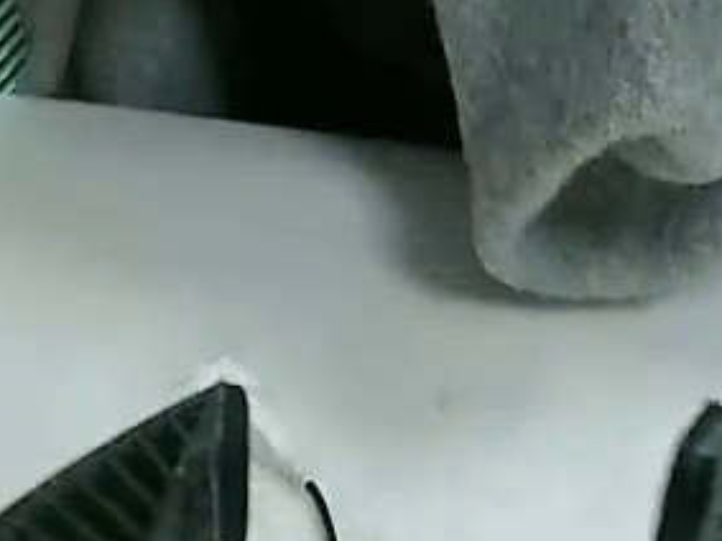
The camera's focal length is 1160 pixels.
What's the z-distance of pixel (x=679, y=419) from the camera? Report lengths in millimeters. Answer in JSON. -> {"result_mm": 428}
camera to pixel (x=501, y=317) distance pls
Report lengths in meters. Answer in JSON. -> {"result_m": 0.475}
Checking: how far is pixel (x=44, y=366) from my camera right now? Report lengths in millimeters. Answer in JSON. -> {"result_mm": 492}
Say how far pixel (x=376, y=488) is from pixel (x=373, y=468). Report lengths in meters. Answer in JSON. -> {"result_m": 0.009}
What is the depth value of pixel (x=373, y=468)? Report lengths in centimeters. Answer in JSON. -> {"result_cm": 42.9}
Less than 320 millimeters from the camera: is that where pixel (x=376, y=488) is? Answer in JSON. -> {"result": false}
